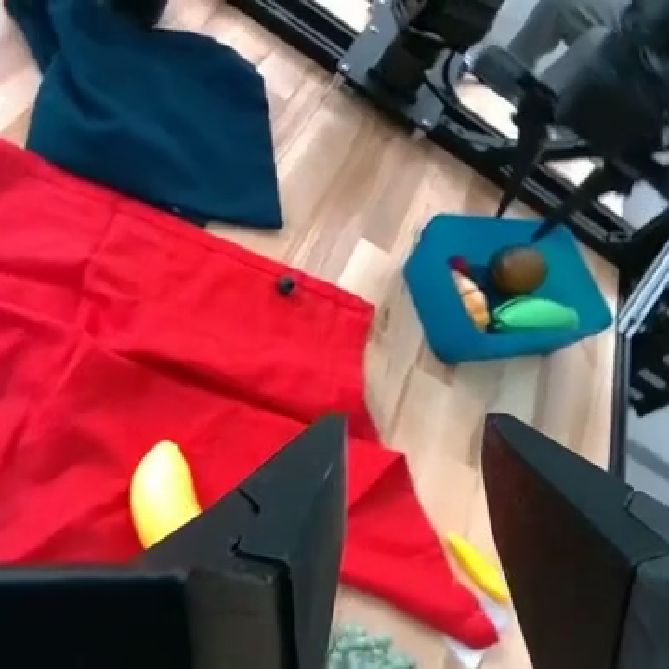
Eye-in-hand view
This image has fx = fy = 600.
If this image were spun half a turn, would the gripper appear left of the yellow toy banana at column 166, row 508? yes
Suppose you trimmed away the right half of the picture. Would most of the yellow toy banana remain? yes
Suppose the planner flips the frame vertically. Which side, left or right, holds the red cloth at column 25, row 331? left
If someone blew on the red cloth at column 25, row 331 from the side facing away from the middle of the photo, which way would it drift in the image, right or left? right
